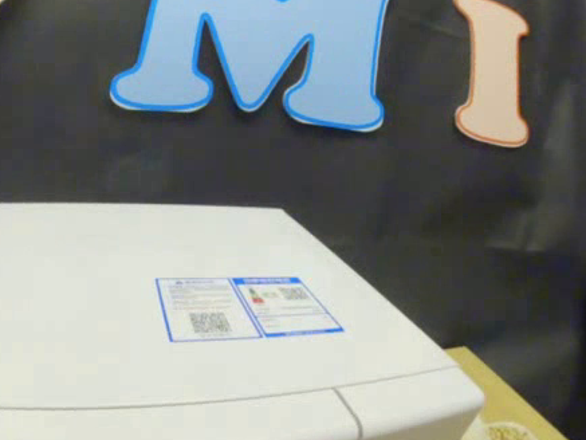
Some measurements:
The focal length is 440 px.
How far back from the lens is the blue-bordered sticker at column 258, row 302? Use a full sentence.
By my estimate, the blue-bordered sticker at column 258, row 302 is 22.2 centimeters from the camera.
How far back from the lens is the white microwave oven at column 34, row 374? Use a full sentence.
By my estimate, the white microwave oven at column 34, row 374 is 13.1 centimeters from the camera.
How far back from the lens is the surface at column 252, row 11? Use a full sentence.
By my estimate, the surface at column 252, row 11 is 46.4 centimeters from the camera.
